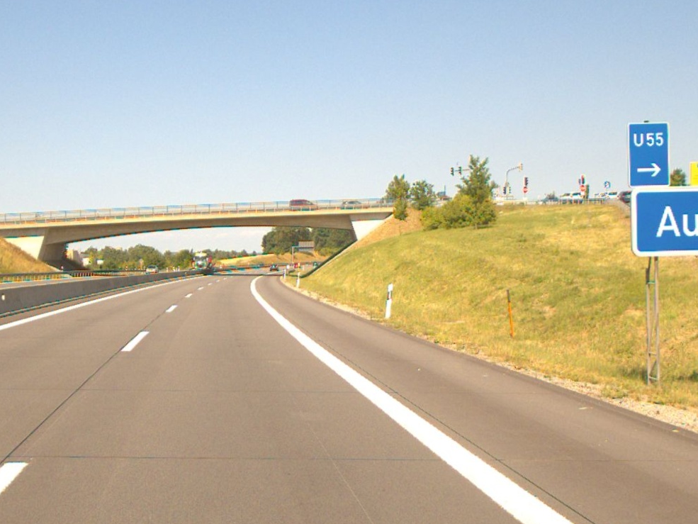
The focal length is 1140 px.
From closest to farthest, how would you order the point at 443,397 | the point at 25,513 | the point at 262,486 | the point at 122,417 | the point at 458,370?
the point at 25,513 → the point at 262,486 → the point at 122,417 → the point at 443,397 → the point at 458,370

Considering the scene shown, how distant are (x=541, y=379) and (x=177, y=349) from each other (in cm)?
733

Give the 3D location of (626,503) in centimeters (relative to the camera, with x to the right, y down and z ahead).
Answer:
(181, 152, 777)

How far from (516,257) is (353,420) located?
41909mm

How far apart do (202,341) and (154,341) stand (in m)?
0.96

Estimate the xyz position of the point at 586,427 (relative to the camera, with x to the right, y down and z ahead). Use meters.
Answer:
(2.27, 1.52, 11.28)

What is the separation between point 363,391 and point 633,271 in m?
26.8

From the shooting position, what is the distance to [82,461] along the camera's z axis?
870 cm

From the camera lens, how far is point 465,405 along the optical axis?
1286 cm

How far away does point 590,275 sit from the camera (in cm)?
3991

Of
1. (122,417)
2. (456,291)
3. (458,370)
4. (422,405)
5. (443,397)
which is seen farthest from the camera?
(456,291)

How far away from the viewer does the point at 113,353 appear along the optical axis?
19423 mm

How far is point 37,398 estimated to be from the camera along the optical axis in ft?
41.8

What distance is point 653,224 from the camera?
17.4m

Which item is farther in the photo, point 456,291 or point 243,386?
point 456,291

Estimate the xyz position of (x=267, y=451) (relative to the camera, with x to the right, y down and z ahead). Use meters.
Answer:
(-0.67, 1.49, 9.44)

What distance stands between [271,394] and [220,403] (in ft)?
3.84

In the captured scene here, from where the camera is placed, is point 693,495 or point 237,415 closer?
point 693,495

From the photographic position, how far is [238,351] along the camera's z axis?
2003cm

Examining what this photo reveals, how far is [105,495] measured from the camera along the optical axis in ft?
24.4

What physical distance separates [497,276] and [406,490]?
1581 inches

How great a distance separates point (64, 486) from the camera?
7.74 m

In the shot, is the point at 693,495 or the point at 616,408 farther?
the point at 616,408
